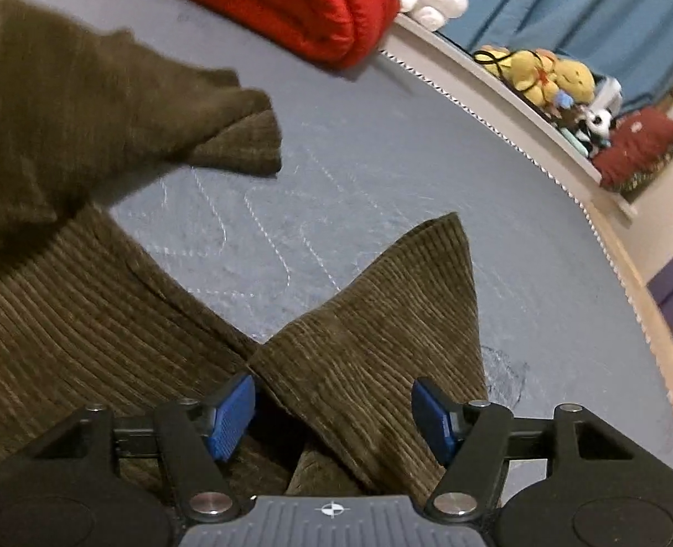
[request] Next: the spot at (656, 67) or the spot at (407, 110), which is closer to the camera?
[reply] The spot at (407, 110)
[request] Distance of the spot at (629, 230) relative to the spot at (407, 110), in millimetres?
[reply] 1032 millimeters
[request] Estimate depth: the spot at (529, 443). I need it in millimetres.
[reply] 85 millimeters
